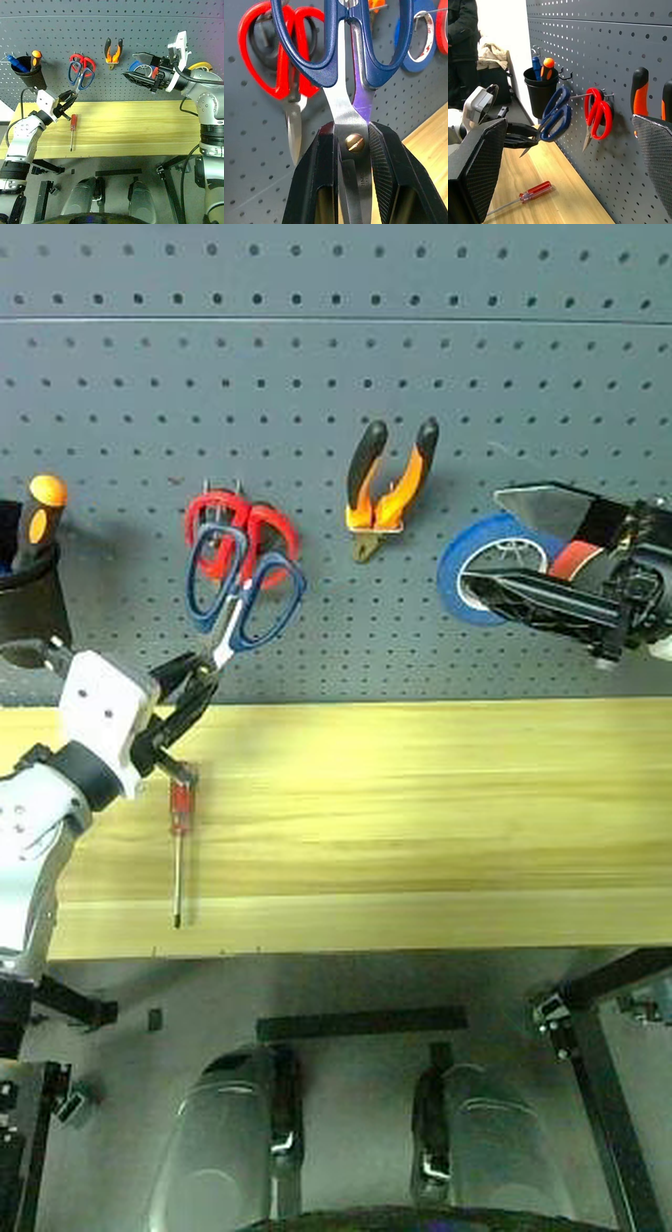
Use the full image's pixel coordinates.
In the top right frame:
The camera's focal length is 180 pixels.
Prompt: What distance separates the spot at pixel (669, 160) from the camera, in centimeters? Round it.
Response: I'd estimate 7 centimeters.

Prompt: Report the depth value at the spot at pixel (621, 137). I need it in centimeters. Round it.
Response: Roughly 31 centimeters.

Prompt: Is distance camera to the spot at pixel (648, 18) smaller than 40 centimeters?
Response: Yes.

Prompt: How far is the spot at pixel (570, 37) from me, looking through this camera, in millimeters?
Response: Around 378 millimeters.

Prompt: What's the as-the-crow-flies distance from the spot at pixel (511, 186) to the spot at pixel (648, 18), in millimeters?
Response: It's about 461 millimeters.

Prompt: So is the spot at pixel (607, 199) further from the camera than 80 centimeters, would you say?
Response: No.

